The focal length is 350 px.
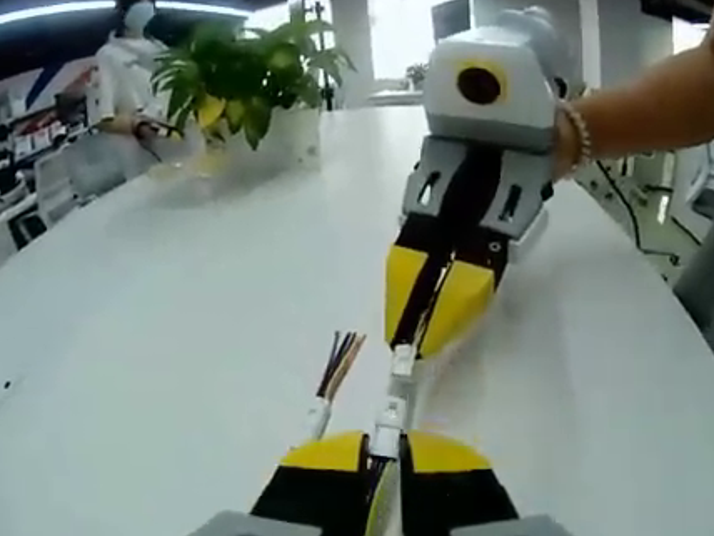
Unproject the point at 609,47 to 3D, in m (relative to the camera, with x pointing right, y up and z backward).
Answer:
(3.125, 2.851, -2.946)

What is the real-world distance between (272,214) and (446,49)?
34.2cm

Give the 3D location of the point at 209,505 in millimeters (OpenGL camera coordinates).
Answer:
(-75, -114, -132)

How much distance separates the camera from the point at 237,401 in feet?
0.630

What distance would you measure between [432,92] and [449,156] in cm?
4.0

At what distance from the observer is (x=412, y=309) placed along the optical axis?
6.50 inches

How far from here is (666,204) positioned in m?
2.382

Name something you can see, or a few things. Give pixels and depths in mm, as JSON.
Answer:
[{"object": "white table", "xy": [109, 339], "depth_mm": 254}, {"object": "potted plant", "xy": [252, 64], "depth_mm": 510}, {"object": "small white JST connector", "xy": [387, 434], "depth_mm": 121}]

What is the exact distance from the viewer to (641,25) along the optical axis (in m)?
2.552

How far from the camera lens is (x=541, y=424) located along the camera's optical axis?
150 mm

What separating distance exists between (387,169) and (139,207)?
1.674 ft

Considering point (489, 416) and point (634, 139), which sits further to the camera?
point (634, 139)

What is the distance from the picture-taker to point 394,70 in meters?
4.753

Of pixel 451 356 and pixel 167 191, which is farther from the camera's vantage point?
pixel 167 191

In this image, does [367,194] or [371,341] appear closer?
[371,341]

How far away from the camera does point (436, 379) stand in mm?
191

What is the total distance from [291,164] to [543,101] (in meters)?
0.549

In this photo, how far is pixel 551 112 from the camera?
0.503 feet
